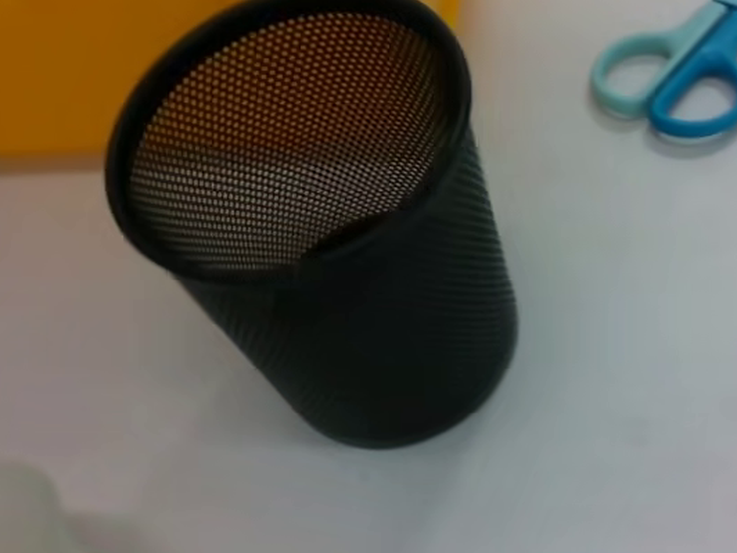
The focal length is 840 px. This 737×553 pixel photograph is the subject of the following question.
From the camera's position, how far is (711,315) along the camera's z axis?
0.792 ft

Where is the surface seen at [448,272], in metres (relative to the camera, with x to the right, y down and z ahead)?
(0.018, -0.001, 0.190)

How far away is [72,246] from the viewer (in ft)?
1.061

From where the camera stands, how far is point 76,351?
0.297 metres

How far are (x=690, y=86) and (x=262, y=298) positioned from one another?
18.5 centimetres

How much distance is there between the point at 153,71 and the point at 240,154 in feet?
0.125

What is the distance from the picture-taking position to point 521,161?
287 mm

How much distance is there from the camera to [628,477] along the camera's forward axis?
225 millimetres

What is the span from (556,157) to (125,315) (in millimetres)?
159

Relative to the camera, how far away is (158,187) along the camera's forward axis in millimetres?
206

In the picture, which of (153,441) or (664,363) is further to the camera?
(153,441)

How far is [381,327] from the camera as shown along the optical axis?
0.622 feet

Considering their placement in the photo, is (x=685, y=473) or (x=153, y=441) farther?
(x=153, y=441)

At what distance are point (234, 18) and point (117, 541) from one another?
0.157m

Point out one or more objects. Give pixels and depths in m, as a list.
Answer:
- scissors (687, 64): 0.280 m
- pen holder (335, 232): 0.275 m
- yellow can (86, 22): 0.267 m

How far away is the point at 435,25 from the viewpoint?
0.606ft

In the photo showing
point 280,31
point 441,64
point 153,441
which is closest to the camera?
point 441,64

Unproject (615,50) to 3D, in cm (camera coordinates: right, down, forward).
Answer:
(8.6, -7.9, 29.4)
